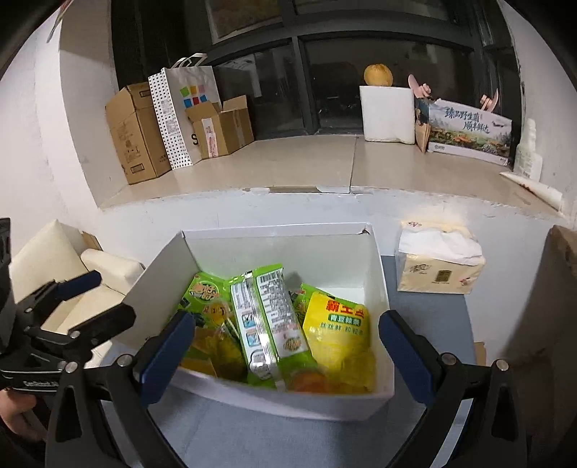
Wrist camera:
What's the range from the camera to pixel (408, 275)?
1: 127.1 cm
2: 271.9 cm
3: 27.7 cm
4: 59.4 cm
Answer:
3
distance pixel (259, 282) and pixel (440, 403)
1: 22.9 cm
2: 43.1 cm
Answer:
1
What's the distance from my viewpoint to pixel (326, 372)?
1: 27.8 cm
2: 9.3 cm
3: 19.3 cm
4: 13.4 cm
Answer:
3
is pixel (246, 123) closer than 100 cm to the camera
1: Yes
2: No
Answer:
1
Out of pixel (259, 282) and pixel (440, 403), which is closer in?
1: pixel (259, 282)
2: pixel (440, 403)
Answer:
2
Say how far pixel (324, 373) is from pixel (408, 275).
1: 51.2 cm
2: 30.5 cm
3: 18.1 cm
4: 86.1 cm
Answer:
3
